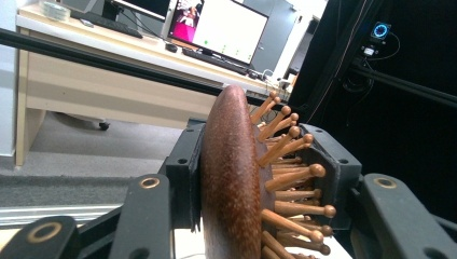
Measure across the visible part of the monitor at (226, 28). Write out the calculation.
Actual size: about 59.9 cm
Endpoints: (174, 13), (259, 38)
Apparent size = sqrt((259 - 174)^2 + (38 - 13)^2) = 89 px
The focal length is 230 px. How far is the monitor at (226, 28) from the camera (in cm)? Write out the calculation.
Depth = focal length * actual size / apparent size = 230 * 59.9 / 89 = 154.8 cm
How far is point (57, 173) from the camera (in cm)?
120.7
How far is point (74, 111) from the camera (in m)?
1.164
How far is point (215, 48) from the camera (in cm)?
160.4
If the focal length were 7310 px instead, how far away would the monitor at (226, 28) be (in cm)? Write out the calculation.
Depth = focal length * actual size / apparent size = 7310 * 59.9 / 89 = 4919.9 cm
